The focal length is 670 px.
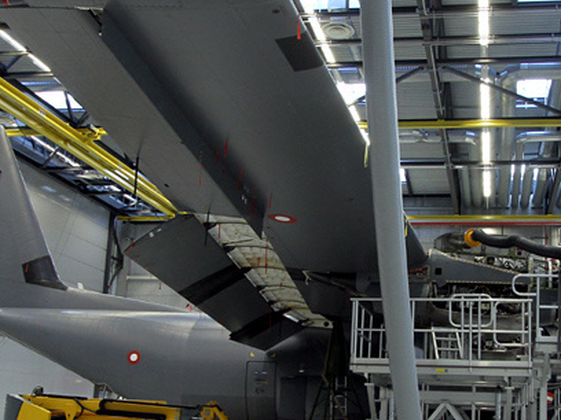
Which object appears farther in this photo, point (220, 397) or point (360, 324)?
point (220, 397)

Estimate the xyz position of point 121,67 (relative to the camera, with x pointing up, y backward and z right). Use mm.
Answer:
(1044, -5589, -1155)

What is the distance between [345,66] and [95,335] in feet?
31.0

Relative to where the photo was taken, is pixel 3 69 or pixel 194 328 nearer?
pixel 194 328

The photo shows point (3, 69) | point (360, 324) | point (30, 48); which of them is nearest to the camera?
point (30, 48)

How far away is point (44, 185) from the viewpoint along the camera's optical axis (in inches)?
1107

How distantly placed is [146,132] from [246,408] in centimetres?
751

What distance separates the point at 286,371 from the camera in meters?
12.3

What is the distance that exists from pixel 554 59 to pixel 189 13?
13792 mm

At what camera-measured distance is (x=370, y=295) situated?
9.23 meters

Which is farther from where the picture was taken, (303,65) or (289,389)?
(289,389)

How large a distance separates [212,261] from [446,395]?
3.84 meters

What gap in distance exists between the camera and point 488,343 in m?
9.86

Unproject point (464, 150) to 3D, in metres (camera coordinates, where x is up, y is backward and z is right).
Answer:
(2.11, -23.71, 6.64)

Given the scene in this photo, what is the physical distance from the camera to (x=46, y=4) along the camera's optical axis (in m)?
5.15

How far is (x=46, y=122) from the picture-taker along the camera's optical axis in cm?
2147

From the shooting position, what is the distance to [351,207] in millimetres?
7705

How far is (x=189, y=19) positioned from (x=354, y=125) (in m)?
1.83

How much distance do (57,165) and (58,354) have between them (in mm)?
15190

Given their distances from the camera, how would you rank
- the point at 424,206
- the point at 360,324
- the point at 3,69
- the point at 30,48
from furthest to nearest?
the point at 424,206 > the point at 3,69 > the point at 360,324 > the point at 30,48

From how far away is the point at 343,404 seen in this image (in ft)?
35.4

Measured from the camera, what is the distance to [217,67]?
227 inches

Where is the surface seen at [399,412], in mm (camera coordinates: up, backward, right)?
(-1968, -6201, 1155)
